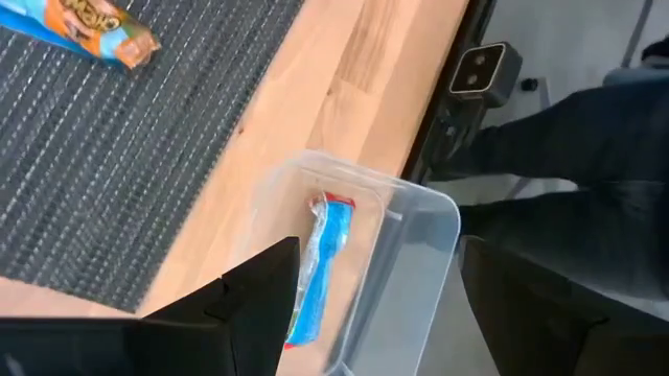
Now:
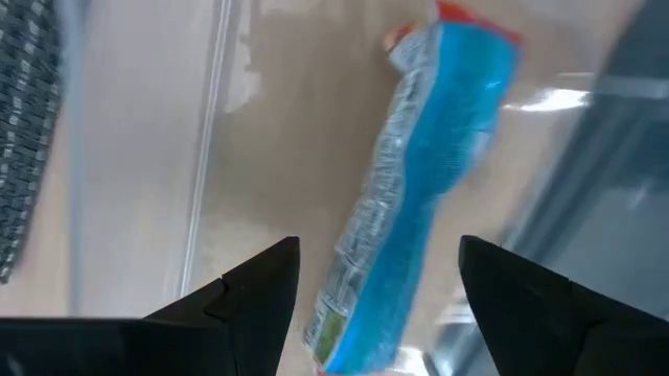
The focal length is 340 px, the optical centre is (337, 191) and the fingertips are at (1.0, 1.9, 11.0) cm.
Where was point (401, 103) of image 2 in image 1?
[314, 229]
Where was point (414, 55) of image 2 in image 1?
[320, 212]
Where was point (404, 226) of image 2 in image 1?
[319, 270]
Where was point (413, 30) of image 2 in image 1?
[319, 202]
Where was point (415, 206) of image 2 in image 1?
[323, 262]
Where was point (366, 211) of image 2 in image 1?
[305, 265]
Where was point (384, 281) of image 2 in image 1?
[313, 294]
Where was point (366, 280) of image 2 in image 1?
[306, 294]
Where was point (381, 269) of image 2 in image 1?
[312, 289]
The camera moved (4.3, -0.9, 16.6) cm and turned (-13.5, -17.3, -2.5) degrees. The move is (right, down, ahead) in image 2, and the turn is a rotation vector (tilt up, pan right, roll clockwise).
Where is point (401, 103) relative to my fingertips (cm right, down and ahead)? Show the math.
Match in image 1: (314, 229)
Lens distortion: small
With the camera's turn undone = (314, 229) rotated by (13.5, 17.3, 2.5) degrees = (419, 149)
Parallax in y = 149 − 103 = 46 px
Pixels from centre = 149 − 191 = -42 px
Depth = (focal length × move down − pixels from centre × move ahead) ÷ parallax = (340 × (-0.9) − (-42) × 16.6) ÷ 46 = (-306 − (-697.2)) ÷ 46 = 391.2 ÷ 46 = 8.5 cm
Right of the camera = (x − centre x) × depth ÷ focal length = (401 − 337) × 8.5 ÷ 340 = 1.6 cm
Down from the camera = (y − centre y) × depth ÷ focal length = (103 − 191) × 8.5 ÷ 340 = -2.2 cm
Offset = (right, down, depth) − fingertips = (1.6, -2.2, 8.5) − (1.0, 1.9, 11.0) = (0.6, -4.1, -2.5) cm
Between the fingers? no
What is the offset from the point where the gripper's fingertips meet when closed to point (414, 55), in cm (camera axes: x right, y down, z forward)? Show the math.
Match in image 1: (320, 212)
Lens distortion: small
With the camera's turn undone = (320, 212) rotated by (13.5, 17.3, 2.5) degrees = (426, 132)
Parallax in y = 132 − 55 = 77 px
Pixels from centre = 132 − 191 = -59 px
Depth = (focal length × move down − pixels from centre × move ahead) ÷ parallax = (340 × (-0.9) − (-59) × 16.6) ÷ 77 = (-306 − (-979.4)) ÷ 77 = 673.4 ÷ 77 = 8.7 cm
Right of the camera = (x − centre x) × depth ÷ focal length = (414 − 337) × 8.7 ÷ 340 = 2.0 cm
Down from the camera = (y − centre y) × depth ÷ focal length = (55 − 191) × 8.7 ÷ 340 = -3.5 cm
Offset = (right, down, depth) − fingertips = (2.0, -3.5, 8.7) − (1.0, 1.9, 11.0) = (1.0, -5.4, -2.3) cm
Between the fingers? no
